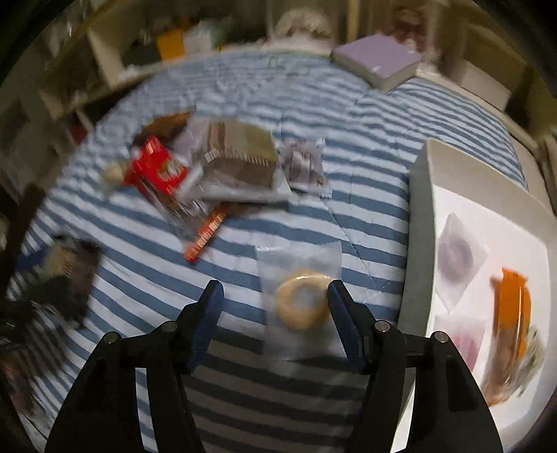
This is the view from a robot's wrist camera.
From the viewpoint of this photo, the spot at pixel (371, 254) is 14 centimeters away.
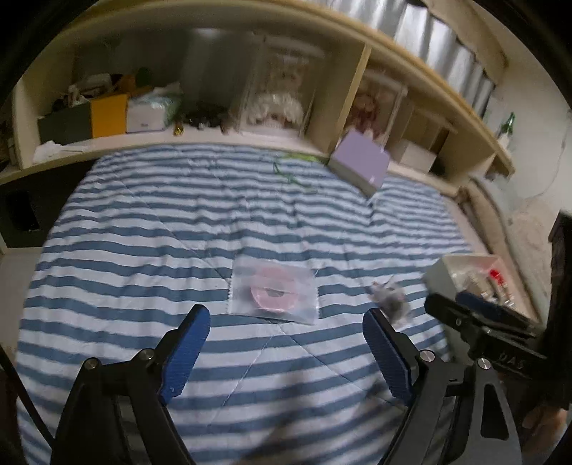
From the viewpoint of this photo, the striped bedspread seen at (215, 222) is 21 centimeters away.
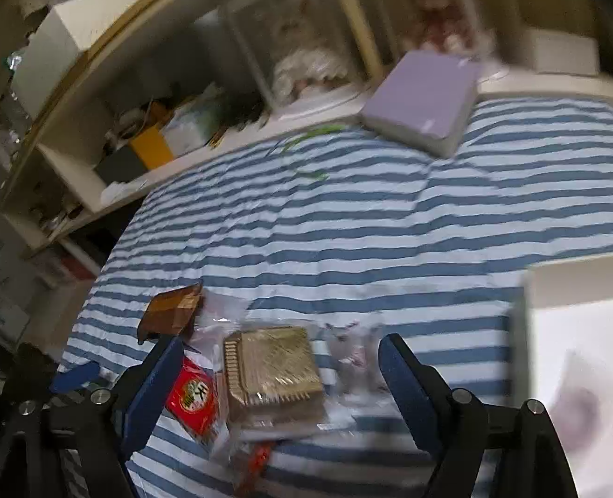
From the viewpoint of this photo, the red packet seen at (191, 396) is 16 centimeters away.
